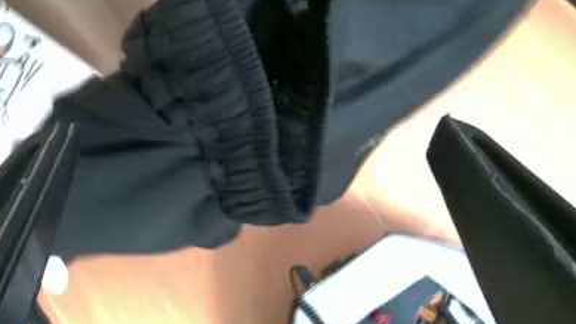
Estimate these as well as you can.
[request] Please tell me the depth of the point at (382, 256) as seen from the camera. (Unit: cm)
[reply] Depth: 104 cm.
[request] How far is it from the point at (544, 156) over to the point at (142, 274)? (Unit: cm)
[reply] It's about 110 cm.
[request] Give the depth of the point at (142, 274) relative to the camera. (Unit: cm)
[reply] Close to 126 cm.
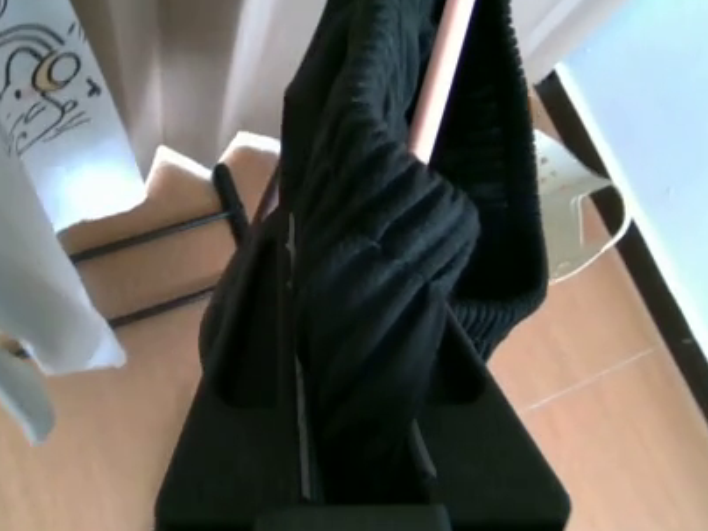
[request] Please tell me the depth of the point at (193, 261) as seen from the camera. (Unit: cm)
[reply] Depth: 126 cm.
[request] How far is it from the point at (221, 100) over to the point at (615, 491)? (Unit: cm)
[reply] It's about 124 cm.
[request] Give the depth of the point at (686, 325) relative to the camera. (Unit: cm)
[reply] Close to 151 cm.
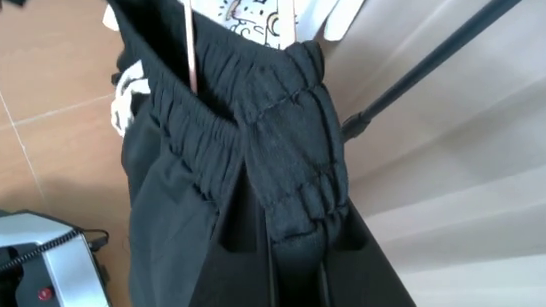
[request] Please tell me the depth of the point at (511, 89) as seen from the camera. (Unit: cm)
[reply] Depth: 57 cm.
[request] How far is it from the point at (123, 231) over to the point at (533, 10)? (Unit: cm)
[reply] It's about 118 cm.
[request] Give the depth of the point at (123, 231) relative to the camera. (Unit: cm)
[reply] Close to 108 cm.
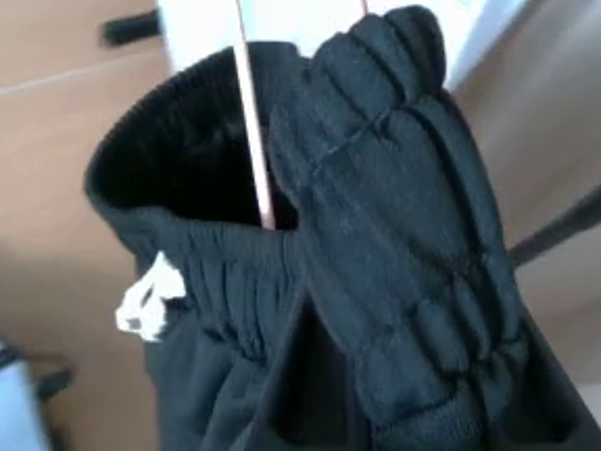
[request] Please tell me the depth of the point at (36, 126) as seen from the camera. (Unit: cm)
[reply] Depth: 123 cm.
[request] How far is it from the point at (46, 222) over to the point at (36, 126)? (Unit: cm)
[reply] It's about 18 cm.
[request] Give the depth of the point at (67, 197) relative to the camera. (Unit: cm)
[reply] Close to 121 cm.
